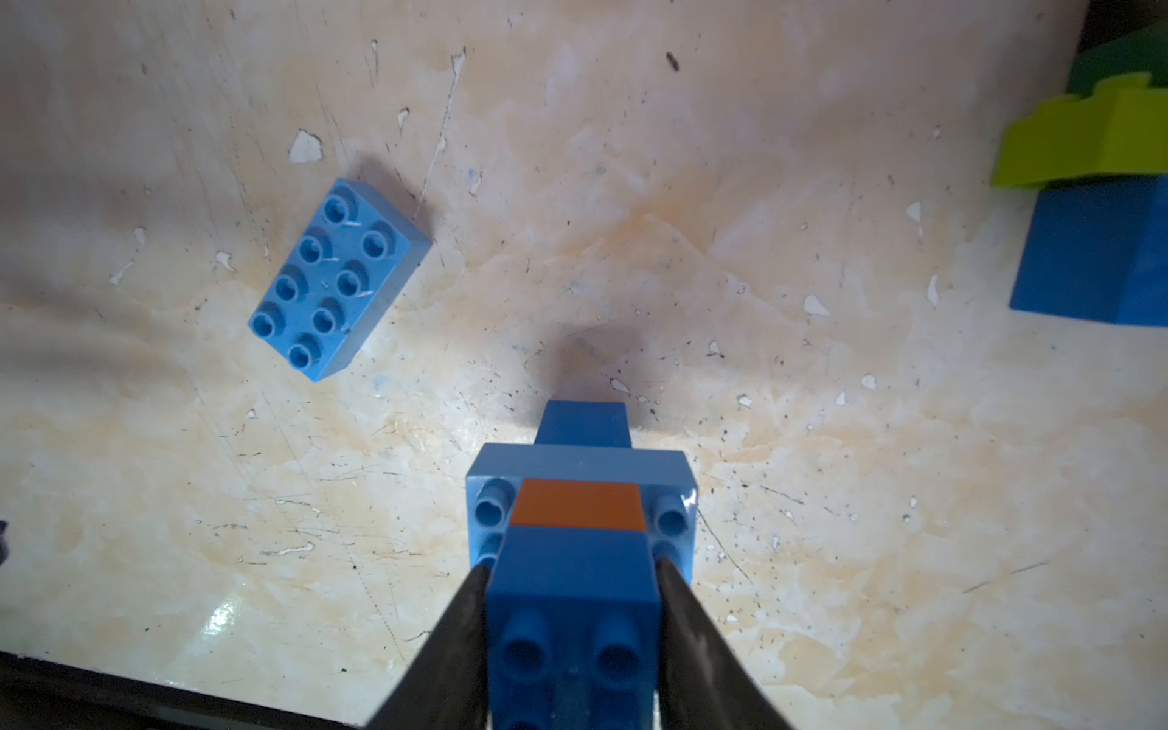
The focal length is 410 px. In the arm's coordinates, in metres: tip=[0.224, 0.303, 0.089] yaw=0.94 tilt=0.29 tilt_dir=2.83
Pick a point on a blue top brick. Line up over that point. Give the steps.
Blue top brick: at (571, 606)
Spot straight below the gripper: (572, 585)
Offset right in the picture: about 0.000 m
Offset up in the picture: about 0.011 m (measured parallel to the ground, though from here the point appears below the landing spot)
Picture right, in the arm's axes = (cos(yaw), sin(yaw)) = (cos(0.94), sin(0.94)) = (0.590, 0.808)
Picture up, in the arm's axes = (-sin(yaw), cos(yaw)) = (-0.808, 0.590)
Move = offset right * picture right + offset up * picture up = 0.000 * (0.590, 0.808) + 0.011 * (-0.808, 0.590) = (-0.009, 0.006) m
Target = tip + move = (0.224, 0.303) + (-0.009, 0.006) = (0.215, 0.309) m
Length of the move = sqrt((-0.009)^2 + 0.006^2) = 0.011 m
Lined up before moving (within 0.02 m)? 0.011 < 0.02, so yes
